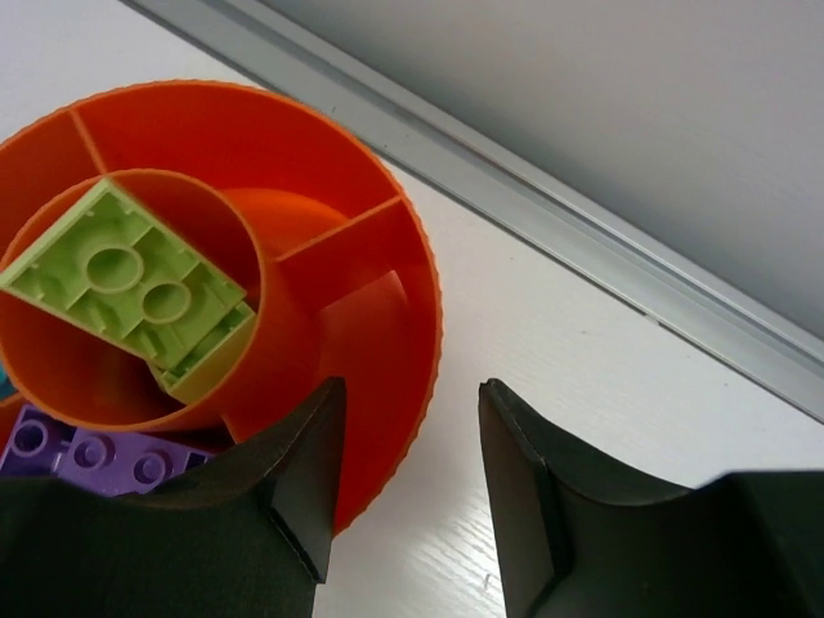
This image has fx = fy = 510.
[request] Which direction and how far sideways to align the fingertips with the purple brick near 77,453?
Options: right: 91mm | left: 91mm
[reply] left: 91mm
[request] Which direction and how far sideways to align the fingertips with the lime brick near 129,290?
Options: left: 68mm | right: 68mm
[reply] left: 68mm
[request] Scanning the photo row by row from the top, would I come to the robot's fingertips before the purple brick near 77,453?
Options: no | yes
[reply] yes
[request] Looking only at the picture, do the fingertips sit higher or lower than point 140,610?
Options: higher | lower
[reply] higher
